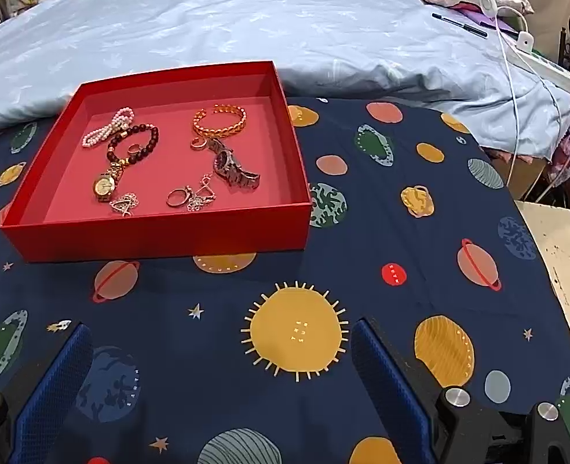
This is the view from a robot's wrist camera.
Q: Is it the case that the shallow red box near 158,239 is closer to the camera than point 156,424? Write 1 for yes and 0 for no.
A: 0
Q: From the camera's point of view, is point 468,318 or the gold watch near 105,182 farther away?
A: The gold watch near 105,182, by depth.
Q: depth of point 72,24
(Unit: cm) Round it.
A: 57 cm from the camera.
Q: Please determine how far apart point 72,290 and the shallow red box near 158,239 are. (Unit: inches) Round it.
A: Best guess: 3 in.
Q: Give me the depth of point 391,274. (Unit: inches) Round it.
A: Around 11 in.
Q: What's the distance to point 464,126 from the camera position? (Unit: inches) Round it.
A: That's 17 in.
